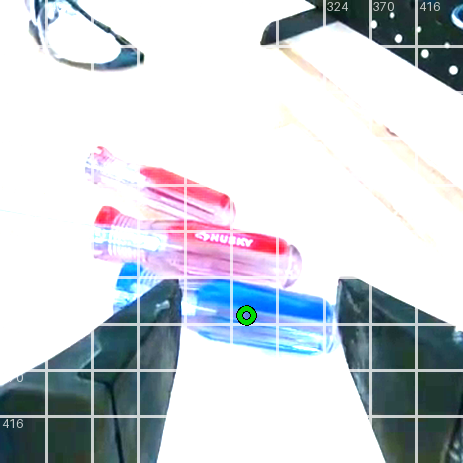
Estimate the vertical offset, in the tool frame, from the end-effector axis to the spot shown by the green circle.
down: 4.7cm
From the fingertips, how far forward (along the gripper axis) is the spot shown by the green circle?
around 6.6cm
